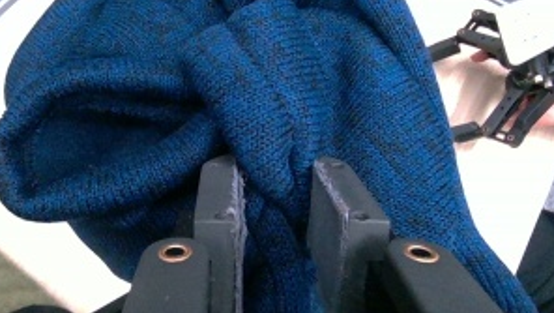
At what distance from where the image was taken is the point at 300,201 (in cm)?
10.3

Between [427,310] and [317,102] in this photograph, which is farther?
[317,102]

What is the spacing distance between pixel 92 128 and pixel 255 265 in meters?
0.06

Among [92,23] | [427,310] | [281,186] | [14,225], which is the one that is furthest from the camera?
[14,225]

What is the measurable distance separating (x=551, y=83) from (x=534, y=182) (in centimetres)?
11.5

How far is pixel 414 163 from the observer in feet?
0.36

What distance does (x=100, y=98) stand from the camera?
0.333ft

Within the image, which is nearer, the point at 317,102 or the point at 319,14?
the point at 317,102

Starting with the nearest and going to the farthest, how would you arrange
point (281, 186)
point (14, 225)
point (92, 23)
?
point (281, 186) → point (92, 23) → point (14, 225)

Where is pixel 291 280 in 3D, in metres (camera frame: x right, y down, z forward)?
(0.003, 0.031, 0.101)

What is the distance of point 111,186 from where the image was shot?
0.09m

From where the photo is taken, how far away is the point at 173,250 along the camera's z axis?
0.233 ft

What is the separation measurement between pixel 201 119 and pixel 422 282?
0.212 ft

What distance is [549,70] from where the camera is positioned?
0.37 m

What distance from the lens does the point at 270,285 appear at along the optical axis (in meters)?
0.10

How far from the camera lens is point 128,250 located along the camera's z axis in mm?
119

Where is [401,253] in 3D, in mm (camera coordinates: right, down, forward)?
(21, 17, 73)

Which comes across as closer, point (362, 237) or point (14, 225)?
point (362, 237)

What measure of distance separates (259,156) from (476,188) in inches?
15.61

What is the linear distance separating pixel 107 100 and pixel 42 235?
325 millimetres

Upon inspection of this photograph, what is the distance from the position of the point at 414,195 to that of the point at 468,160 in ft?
1.22

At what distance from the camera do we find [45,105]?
0.302 ft

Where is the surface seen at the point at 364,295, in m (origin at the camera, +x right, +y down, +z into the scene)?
(0.017, 0.027, 0.080)
